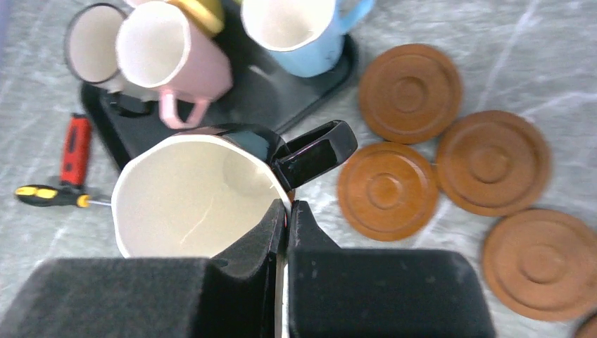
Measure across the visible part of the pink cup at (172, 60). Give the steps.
Real span ≈ 7.5 cm
Edges: (146, 87), (200, 32)
Span in the image = √((200 - 146)² + (87 - 32)²) = 77 px
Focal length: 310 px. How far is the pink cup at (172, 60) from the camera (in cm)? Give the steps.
Distance = focal length · real span / span in the image = 310 · 7.5 / 77 = 30.2 cm
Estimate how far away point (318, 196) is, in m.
0.365
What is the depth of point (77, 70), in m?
0.336
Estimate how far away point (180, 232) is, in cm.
16.7
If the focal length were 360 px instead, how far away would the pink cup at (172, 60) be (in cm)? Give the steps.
Distance = focal length · real span / span in the image = 360 · 7.5 / 77 = 35.1 cm
